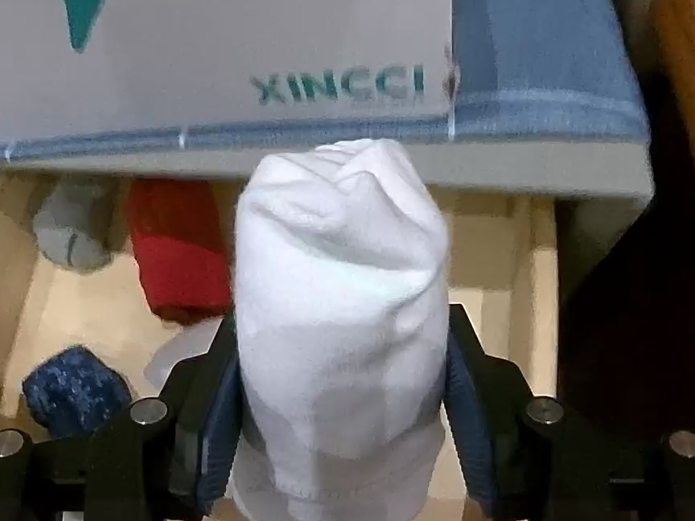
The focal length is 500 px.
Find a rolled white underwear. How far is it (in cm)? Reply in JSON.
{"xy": [344, 312], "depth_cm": 8.2}
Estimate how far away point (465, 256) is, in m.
0.323
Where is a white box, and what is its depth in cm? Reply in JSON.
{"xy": [220, 30], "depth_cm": 17.1}
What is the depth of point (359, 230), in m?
0.083
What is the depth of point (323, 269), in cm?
8.3
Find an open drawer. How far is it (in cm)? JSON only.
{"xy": [541, 288], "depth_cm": 23.5}
